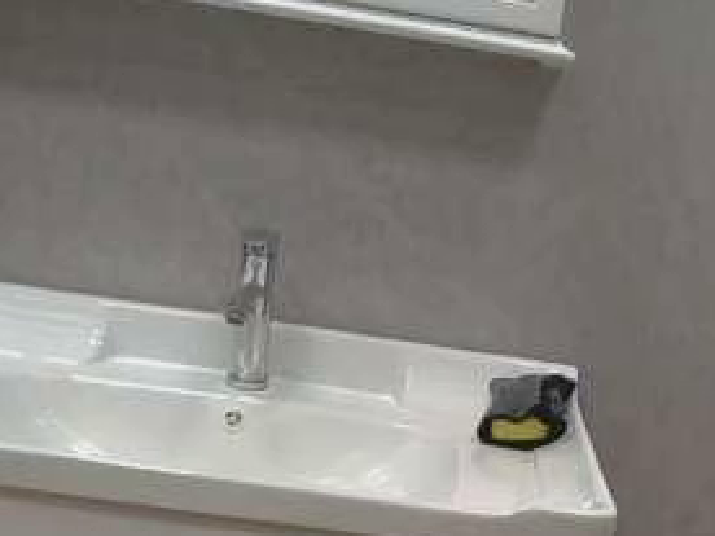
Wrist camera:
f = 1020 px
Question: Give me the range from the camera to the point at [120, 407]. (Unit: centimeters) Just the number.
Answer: 111

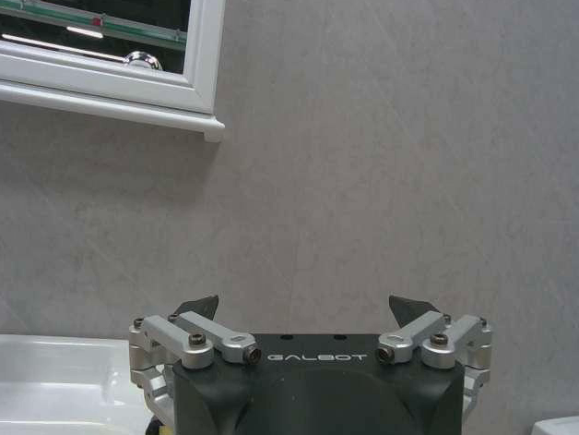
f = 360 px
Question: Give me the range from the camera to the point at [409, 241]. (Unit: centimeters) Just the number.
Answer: 69

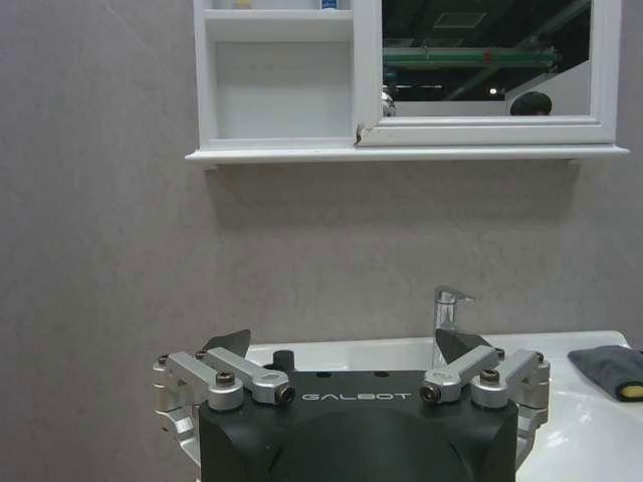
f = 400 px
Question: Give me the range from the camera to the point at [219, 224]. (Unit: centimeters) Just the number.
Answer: 75

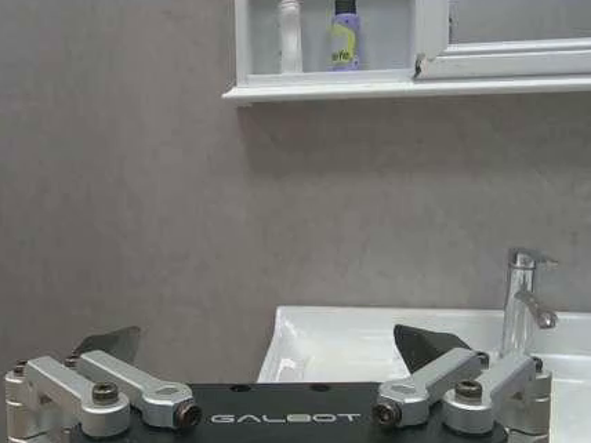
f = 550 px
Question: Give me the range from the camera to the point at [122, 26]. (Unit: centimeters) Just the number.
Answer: 90

